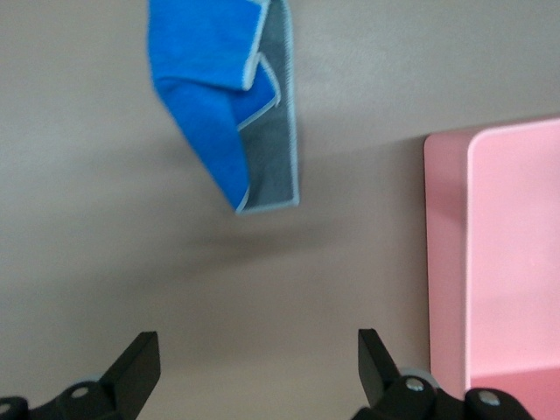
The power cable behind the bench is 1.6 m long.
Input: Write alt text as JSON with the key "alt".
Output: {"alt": "A folded blue cloth and a pink container on a plain surface, with black gripper fingers below"}
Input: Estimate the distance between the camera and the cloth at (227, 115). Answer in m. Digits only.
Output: 0.299
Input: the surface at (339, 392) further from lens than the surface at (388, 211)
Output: yes
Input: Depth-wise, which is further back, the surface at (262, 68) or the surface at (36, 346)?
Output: surface at (36, 346)
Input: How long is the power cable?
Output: 1.6 m
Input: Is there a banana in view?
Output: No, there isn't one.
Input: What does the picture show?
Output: A folded blue cloth and part of a pink container rest on a plain greyish surface, with two black gripper fingers at the bottom edge.
